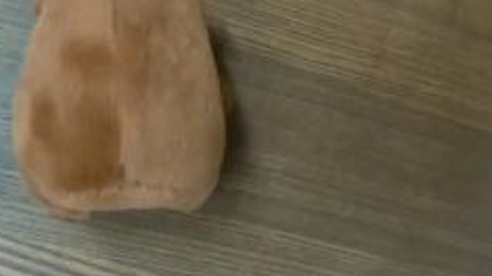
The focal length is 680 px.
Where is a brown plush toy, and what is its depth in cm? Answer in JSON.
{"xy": [118, 101], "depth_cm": 24.9}
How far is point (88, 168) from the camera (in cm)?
25.2
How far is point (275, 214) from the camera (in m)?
0.328
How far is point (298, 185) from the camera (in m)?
0.334
